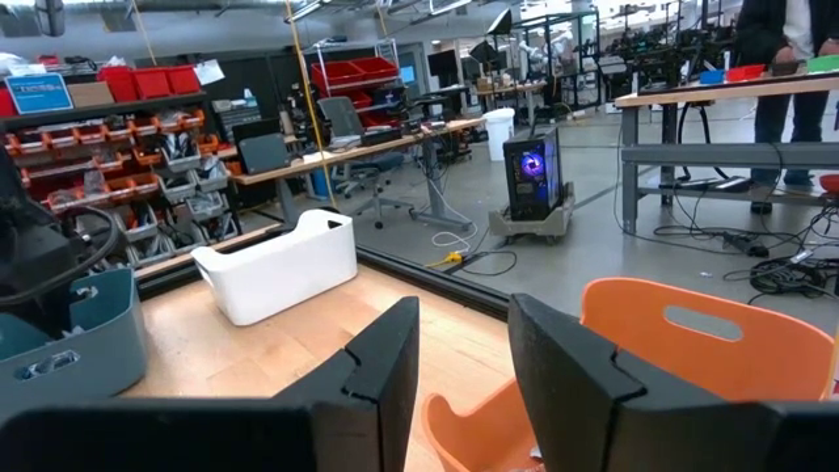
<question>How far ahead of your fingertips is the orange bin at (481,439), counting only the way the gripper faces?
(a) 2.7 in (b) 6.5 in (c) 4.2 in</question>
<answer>(c)</answer>
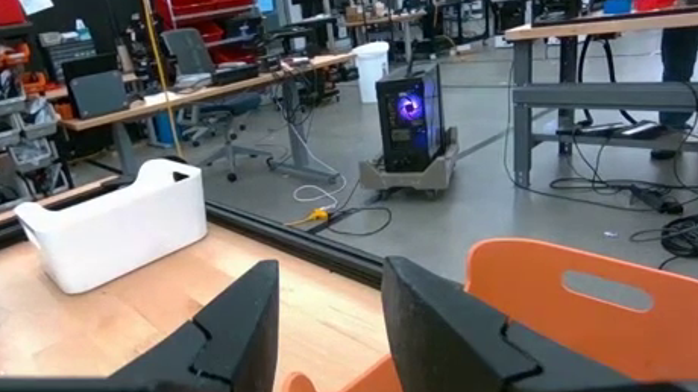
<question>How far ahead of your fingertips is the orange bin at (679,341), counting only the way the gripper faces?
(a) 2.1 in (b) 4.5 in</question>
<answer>(b)</answer>
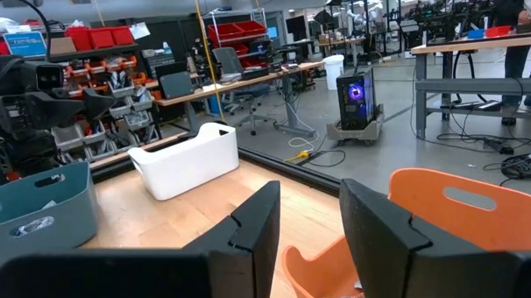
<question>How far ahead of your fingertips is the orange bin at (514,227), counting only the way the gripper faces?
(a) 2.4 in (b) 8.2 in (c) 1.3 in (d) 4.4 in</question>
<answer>(d)</answer>
